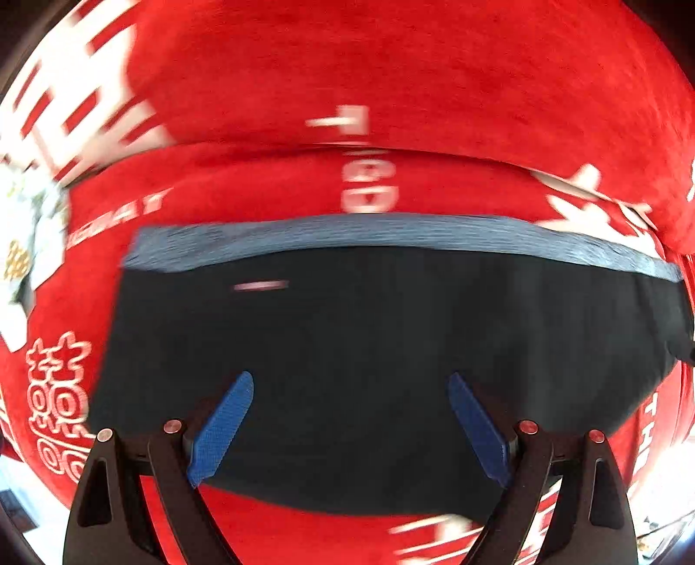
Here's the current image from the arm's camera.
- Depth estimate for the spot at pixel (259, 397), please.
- It's about 17.5 cm away.
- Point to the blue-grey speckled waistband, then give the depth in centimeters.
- (384, 231), 19.7 cm
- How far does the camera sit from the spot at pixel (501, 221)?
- The depth is 19.6 cm.
